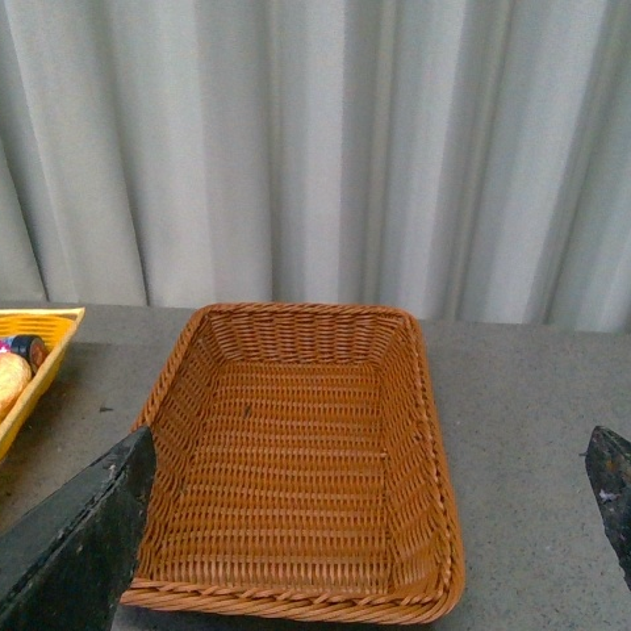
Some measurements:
I'm the arm. In my wrist camera, how far is the basket seen at (x=292, y=460) above or below where I'm pointing? A rough figure will do. Say it as you would aloud.

ten inches down

In this wrist-cam shot, is the basket seen at (x=292, y=460) on the left or the right side of the fingers?

left

Along the tool's pointing axis, how far past the tip is the basket seen at (x=292, y=460)? A rough figure will do. Say it as you would aloud.

ten inches

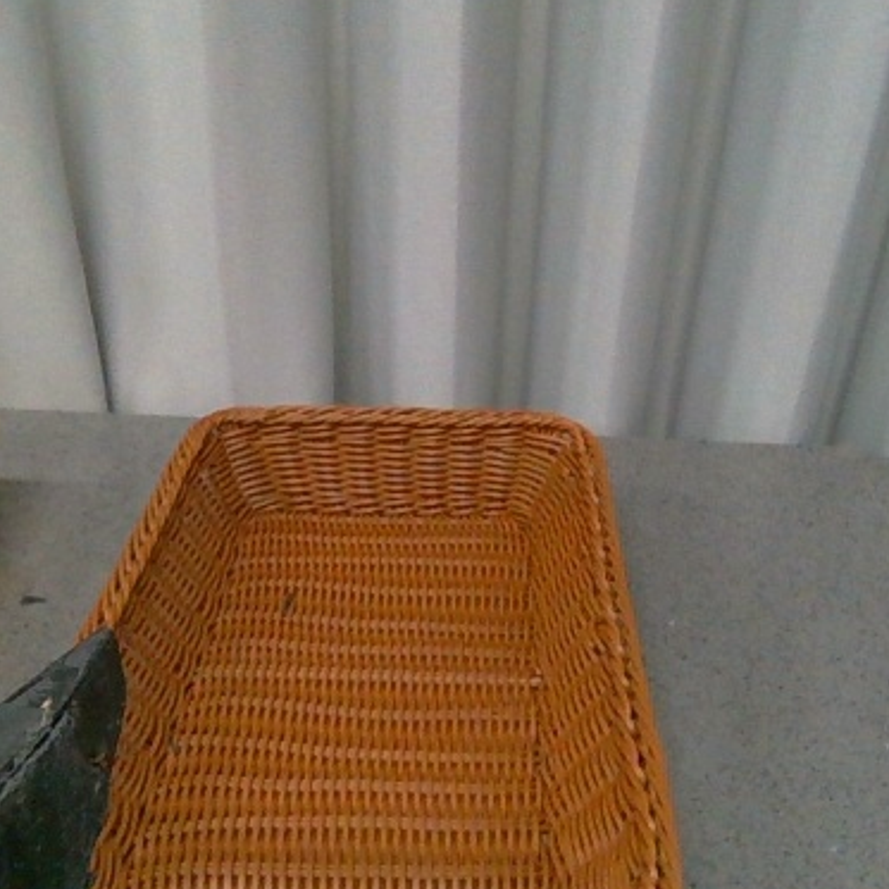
In this wrist-cam shot, is the basket seen at (x=606, y=647) on the left or the right side of the fingers?

right

Along the tool's pointing axis, how far past the tip is the basket seen at (x=606, y=647)? A rough figure will do. Say it as you would aloud.

ten inches

